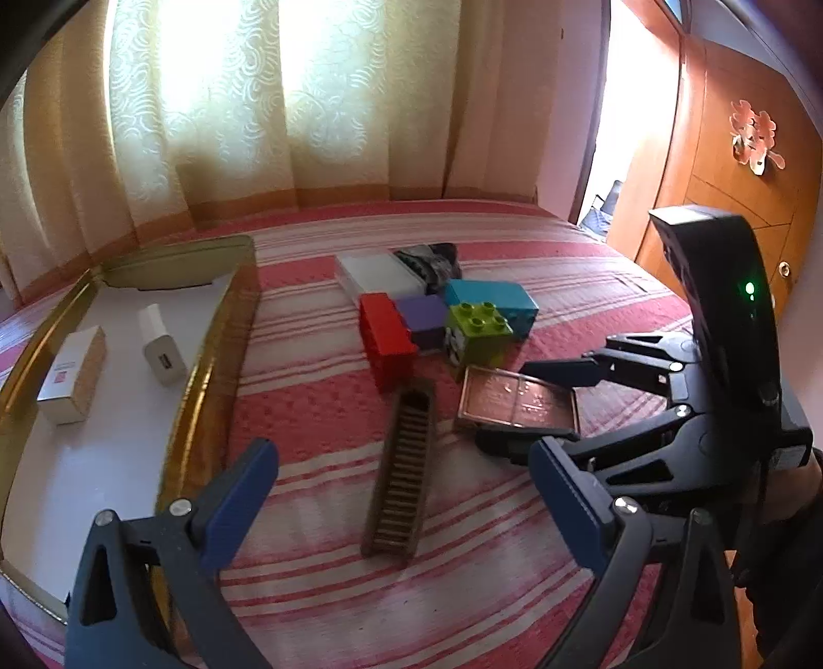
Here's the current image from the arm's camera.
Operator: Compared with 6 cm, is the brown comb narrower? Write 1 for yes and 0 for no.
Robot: 1
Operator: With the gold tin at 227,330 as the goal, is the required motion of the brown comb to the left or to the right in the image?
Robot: left
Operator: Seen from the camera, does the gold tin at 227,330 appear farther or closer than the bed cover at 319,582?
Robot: farther
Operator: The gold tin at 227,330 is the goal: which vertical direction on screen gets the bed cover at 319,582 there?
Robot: up
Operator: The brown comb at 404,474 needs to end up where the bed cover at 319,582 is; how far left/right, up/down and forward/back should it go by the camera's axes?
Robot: left: 4 cm, down: 4 cm and back: 3 cm
